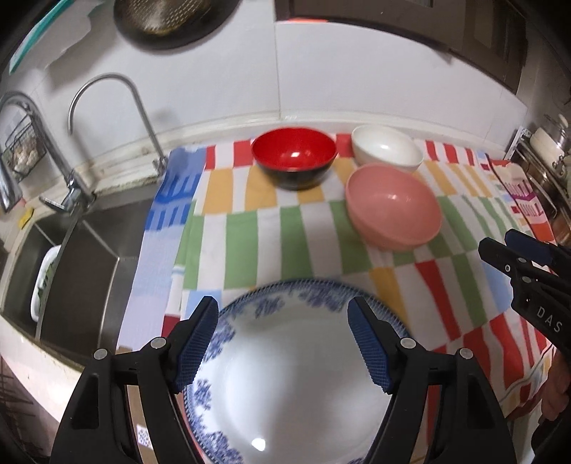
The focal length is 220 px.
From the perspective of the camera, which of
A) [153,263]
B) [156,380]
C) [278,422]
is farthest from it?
[153,263]

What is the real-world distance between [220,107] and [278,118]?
0.116m

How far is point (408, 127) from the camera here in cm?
37.5

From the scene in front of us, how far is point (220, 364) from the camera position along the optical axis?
0.169 m

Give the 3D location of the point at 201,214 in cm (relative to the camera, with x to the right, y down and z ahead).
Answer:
(-11.6, -3.9, 29.5)

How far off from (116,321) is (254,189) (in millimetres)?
475

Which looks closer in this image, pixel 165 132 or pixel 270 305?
pixel 270 305

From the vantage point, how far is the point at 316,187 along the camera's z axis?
32.0 cm

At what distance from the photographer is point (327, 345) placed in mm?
183

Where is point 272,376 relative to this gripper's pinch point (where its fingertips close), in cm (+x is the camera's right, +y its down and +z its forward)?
(-0.9, 8.5, 3.9)

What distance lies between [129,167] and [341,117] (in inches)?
19.29

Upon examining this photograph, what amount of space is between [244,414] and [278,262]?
169mm

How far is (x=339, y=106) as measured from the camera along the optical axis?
1.189 feet

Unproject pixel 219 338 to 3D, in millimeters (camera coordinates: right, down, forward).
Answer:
(-58, 87, 181)

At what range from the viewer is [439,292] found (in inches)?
8.43

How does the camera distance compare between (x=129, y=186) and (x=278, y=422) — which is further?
(x=129, y=186)

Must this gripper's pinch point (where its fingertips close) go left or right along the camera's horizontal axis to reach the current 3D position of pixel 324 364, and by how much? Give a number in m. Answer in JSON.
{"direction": "right", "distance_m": 0.038}

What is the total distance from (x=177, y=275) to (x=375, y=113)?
46.1 cm

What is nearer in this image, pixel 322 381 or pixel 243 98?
pixel 322 381

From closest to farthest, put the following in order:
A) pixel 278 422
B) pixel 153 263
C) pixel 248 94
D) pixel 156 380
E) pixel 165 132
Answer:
pixel 156 380, pixel 278 422, pixel 153 263, pixel 248 94, pixel 165 132

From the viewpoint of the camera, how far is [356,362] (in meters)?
0.172

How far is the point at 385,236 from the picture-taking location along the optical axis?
0.203 m

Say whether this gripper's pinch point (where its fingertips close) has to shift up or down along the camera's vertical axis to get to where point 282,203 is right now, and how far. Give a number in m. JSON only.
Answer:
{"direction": "up", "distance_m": 0.090}

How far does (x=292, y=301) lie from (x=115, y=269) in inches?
22.48

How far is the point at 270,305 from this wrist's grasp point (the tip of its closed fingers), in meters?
0.074

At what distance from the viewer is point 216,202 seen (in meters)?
0.311

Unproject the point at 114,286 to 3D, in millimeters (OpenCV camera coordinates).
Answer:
(-464, 122, 462)
